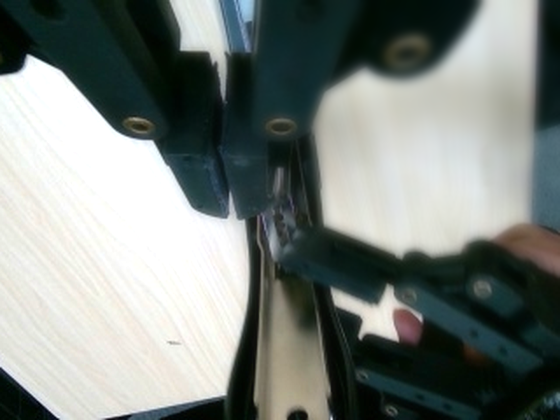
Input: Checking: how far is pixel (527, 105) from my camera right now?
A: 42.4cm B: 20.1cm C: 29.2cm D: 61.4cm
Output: C
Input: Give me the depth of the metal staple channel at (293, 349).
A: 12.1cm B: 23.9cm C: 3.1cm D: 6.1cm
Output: A
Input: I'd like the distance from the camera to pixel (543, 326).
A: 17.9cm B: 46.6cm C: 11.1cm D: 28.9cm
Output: C
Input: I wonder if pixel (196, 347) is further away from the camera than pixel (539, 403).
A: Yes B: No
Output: A
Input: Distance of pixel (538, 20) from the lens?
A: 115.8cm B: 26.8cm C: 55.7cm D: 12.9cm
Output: B
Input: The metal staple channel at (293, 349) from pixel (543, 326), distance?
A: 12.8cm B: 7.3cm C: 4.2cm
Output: B
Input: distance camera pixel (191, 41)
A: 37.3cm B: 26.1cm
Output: B
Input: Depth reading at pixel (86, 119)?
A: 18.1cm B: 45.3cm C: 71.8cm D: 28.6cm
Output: D
